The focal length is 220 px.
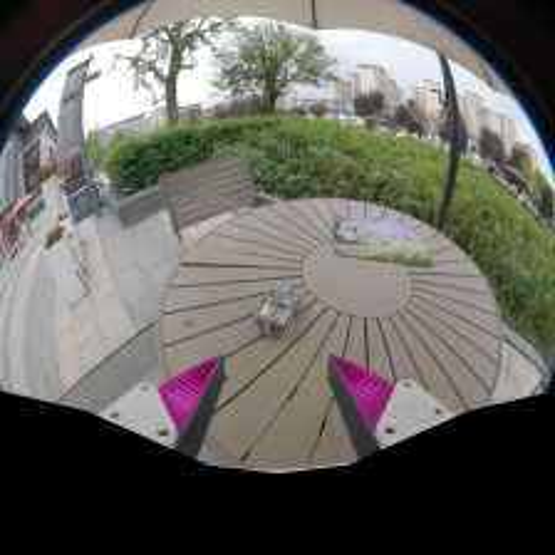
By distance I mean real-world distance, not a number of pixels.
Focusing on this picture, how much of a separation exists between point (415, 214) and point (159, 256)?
2362 millimetres

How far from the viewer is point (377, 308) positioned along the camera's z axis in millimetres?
364

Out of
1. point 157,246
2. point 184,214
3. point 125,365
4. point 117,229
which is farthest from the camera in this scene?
point 117,229

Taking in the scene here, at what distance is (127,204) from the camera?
2344 mm

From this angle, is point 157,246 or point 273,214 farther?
point 157,246

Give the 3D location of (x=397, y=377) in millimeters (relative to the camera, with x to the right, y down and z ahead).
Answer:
(178, 150, 260)

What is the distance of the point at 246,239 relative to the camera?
0.556 m

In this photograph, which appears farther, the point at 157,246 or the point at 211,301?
the point at 157,246

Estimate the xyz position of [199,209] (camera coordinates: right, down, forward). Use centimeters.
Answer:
(-40.2, -34.5, 102.4)

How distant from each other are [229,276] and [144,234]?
98.89 inches

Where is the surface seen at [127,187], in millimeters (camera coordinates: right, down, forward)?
(-2311, -1379, 2508)

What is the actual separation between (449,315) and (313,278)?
305 millimetres

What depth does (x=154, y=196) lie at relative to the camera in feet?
8.564

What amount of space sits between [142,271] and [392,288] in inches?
80.52

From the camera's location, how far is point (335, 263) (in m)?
0.467

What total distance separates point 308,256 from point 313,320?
0.181 meters

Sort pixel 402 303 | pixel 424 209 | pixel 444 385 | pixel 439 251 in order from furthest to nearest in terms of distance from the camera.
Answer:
pixel 424 209
pixel 439 251
pixel 402 303
pixel 444 385

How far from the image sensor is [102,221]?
294.7 centimetres

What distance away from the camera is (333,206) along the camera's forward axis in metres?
0.699

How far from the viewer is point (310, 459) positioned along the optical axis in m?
0.186

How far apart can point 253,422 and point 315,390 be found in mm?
94

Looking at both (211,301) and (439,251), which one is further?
(439,251)

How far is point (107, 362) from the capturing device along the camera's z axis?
1.043m
